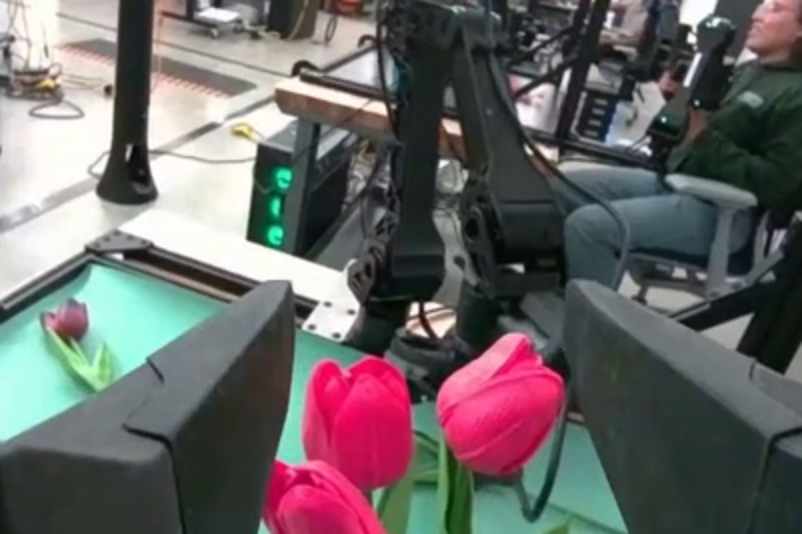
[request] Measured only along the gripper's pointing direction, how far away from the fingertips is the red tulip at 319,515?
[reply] 2.4 centimeters
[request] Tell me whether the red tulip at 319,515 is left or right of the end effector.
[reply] left
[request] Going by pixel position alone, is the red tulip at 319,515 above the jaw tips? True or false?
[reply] false
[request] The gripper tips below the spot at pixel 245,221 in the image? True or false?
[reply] true
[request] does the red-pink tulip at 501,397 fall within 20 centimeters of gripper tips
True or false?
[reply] true
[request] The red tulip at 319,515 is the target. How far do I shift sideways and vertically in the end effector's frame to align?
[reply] left: 2.5 centimeters, down: 6.9 centimeters
